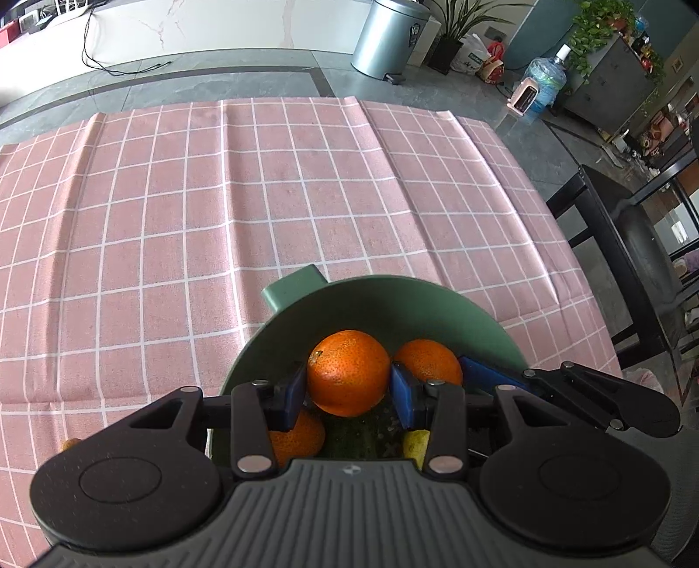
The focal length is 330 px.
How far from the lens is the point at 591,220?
0.516 meters

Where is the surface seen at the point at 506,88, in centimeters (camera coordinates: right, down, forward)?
(109.7, -143.8, 177.4)

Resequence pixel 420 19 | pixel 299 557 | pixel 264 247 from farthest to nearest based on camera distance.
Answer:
pixel 420 19 > pixel 264 247 > pixel 299 557

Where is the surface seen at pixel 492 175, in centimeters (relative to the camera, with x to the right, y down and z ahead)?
(19.8, -16.3, 40.4)

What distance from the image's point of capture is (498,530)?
40mm

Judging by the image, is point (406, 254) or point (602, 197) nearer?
point (406, 254)

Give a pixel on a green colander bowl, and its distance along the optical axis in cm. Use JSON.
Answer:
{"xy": [384, 297], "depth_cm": 19.4}

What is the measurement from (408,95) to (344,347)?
145.3cm

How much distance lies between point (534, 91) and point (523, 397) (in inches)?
83.44

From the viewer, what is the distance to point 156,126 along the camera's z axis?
0.944 ft

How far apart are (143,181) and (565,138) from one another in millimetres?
2519

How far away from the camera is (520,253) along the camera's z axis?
0.355 metres

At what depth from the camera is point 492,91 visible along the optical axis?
164.9cm

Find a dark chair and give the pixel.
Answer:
(633, 262)

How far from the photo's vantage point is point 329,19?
108.8 cm

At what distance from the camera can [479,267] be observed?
1.060ft

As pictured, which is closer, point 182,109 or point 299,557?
point 299,557

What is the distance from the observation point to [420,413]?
0.098 meters

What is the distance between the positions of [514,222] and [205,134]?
38.6 cm
